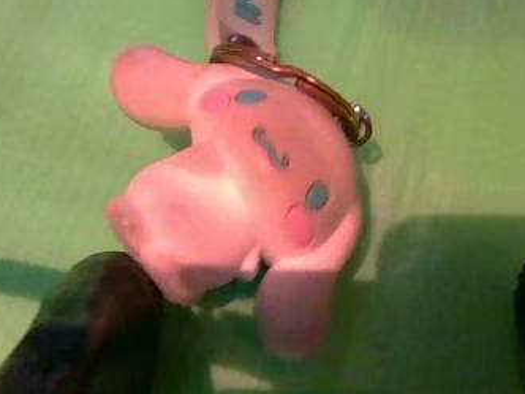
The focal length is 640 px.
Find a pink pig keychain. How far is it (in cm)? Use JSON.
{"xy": [261, 190], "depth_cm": 9.4}
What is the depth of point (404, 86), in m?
0.13
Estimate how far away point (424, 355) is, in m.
0.10
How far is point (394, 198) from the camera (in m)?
0.12
